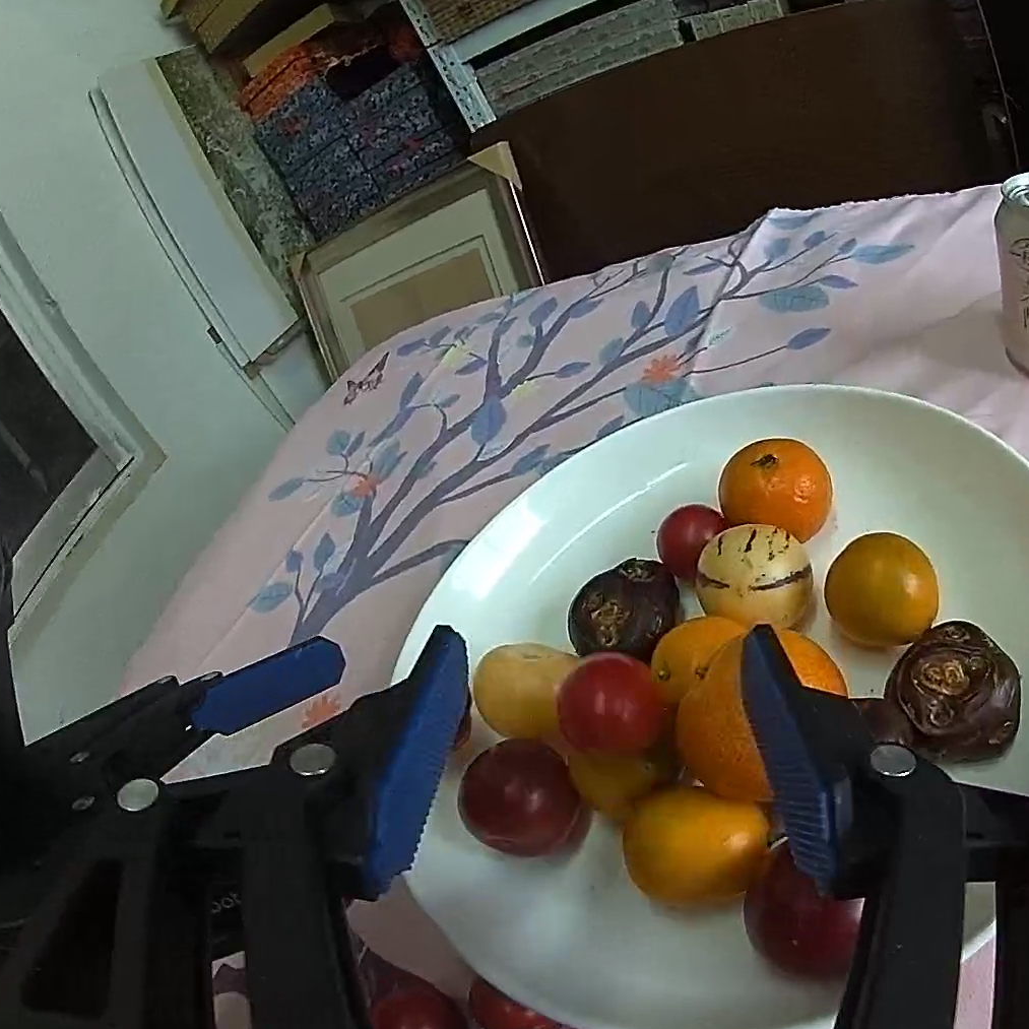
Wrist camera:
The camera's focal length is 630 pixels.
1. As a shutter curtain closes across the frame starting from the right, which is hidden last, the red tomato at x=611, y=708 or the dark brown wrinkled fruit at x=955, y=685?
The red tomato.
2. Which word wrongly describes where the dark brown wrinkled fruit at x=955, y=685 is relative to the red tomato at x=611, y=708, left or right?
Left.
